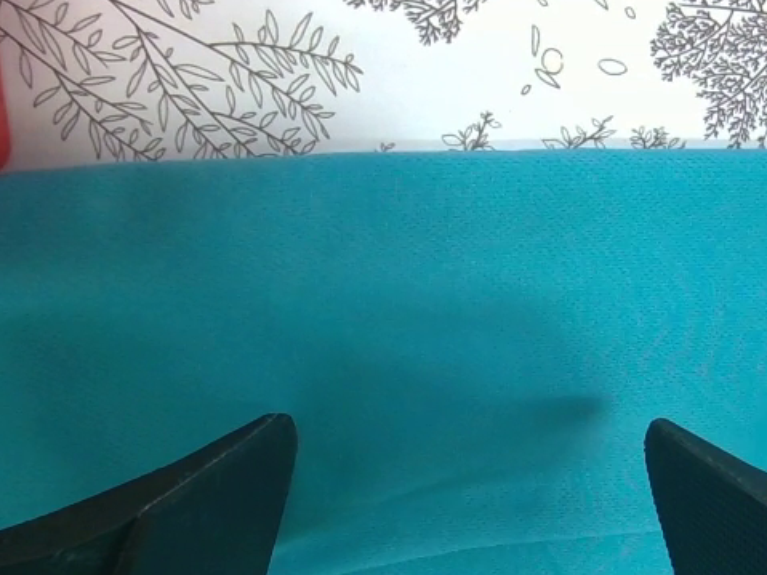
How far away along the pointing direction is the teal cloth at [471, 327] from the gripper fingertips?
Approximately 1.1 in.
